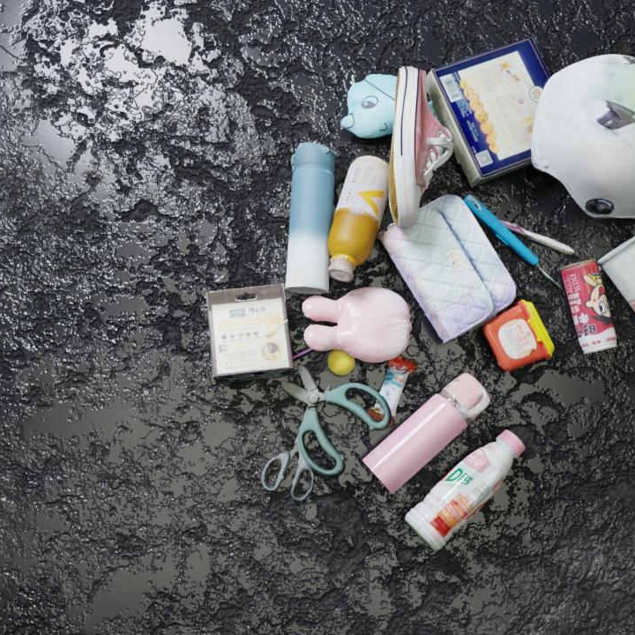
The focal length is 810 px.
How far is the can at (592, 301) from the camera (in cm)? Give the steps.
Opposite edges: (578, 262), (599, 351)
Real span across the view ≈ 13.4 cm
Apparent span = √((599 − 578)² + (351 − 262)²) = 91 px
Depth = focal length × real span / apparent span = 810 × 13.4 / 91 = 119.3 cm
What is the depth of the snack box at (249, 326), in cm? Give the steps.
Opposite edges: (245, 287), (254, 379)
Real span across the view ≈ 13.2 cm
Apparent span = √((254 − 245)² + (379 − 287)²) = 92 px
Depth = focal length × real span / apparent span = 810 × 13.2 / 92 = 116.2 cm
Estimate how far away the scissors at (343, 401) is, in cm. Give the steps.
Opposite edges: (282, 383), (389, 424)
Real span across the view ≈ 16.4 cm
Apparent span = √((389 − 282)² + (424 − 383)²) = 115 px
Depth = focal length × real span / apparent span = 810 × 16.4 / 115 = 115.5 cm
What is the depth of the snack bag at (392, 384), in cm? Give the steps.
Opposite edges: (405, 357), (375, 420)
Real span across the view ≈ 10.1 cm
Apparent span = √((405 − 375)² + (420 − 357)²) = 70 px
Depth = focal length × real span / apparent span = 810 × 10.1 / 70 = 116.9 cm
